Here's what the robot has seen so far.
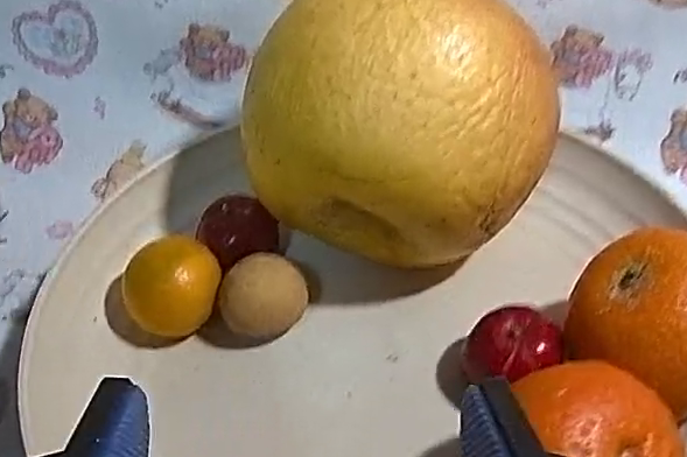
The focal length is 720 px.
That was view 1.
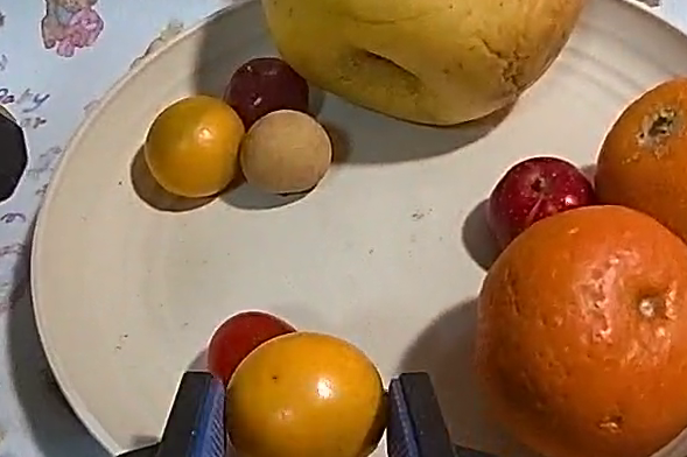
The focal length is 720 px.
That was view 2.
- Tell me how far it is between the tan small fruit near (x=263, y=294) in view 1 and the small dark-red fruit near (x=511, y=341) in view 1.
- 6.7 cm
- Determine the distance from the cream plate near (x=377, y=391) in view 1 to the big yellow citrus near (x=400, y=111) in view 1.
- 7.5 cm
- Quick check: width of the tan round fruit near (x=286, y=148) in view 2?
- 2.4 cm
